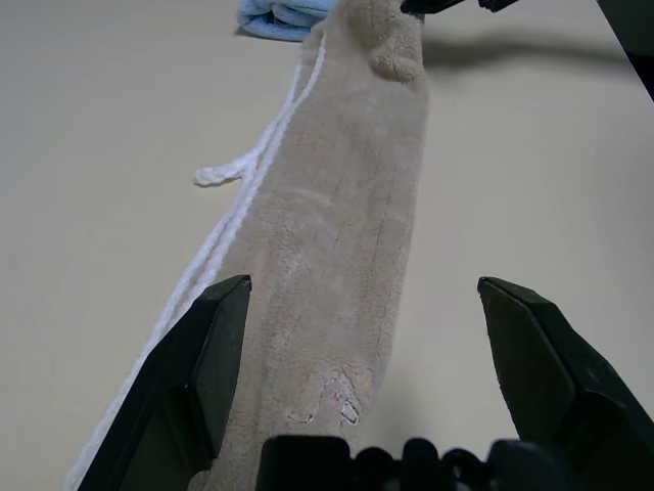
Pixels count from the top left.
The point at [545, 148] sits 11.7 inches from the camera.
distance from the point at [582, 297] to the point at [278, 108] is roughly 9.6 inches
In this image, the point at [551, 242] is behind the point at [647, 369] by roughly 2.0 inches.
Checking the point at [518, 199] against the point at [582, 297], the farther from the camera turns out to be the point at [518, 199].
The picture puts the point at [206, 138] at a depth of 11.5 inches.
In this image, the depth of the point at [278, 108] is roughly 12.3 inches.
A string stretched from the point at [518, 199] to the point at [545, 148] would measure 2.6 inches.
